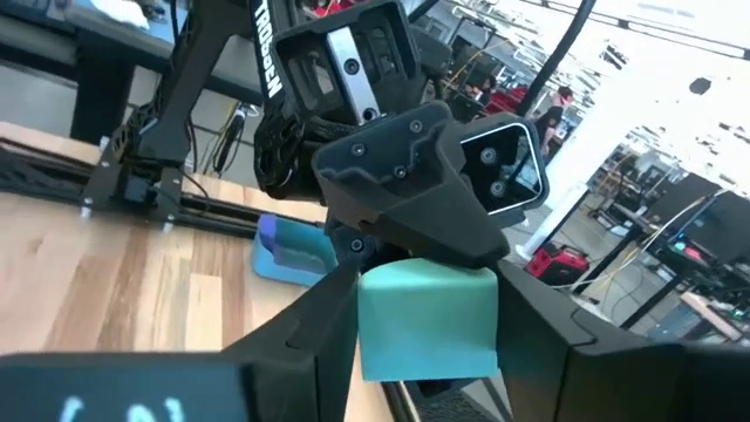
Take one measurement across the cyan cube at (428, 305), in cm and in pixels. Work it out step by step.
Real size ≈ 3.2 cm
Edge pixels: (428, 260), (428, 379)
Apparent size = 379 - 260 = 119 px
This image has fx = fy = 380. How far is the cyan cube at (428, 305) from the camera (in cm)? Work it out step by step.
Distance from the camera = focal length × real size / apparent size = 380 × 3.2 / 119 = 10.2 cm
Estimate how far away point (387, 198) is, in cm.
12.9
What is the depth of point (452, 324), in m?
0.10
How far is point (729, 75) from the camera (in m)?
3.84
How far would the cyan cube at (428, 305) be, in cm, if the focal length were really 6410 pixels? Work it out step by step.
Distance from the camera = focal length × real size / apparent size = 6410 × 3.2 / 119 = 172.4 cm
